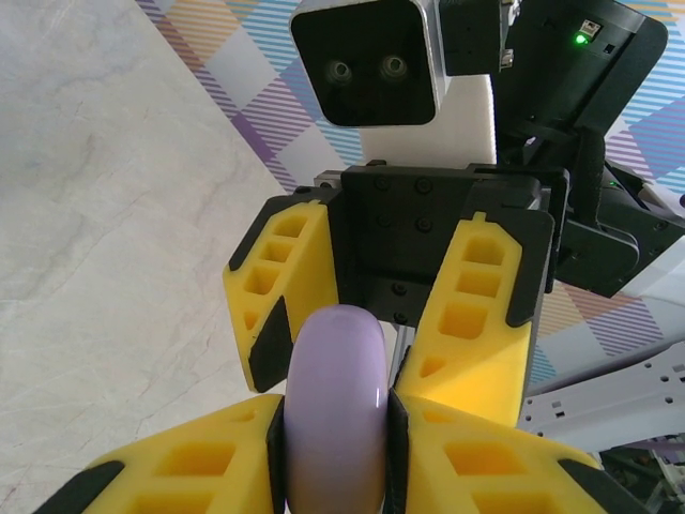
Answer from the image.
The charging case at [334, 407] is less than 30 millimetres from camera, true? No.
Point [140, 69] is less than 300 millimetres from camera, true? No.
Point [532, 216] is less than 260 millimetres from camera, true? Yes.
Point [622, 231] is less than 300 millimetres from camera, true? Yes.
